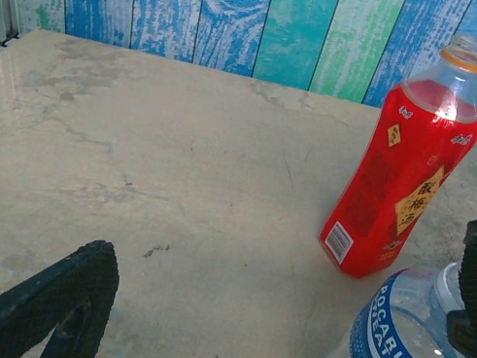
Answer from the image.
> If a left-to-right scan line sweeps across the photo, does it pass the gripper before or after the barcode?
before
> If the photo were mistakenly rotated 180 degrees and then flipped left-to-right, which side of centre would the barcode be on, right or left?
right
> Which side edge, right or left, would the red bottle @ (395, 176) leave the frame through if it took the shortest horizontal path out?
right
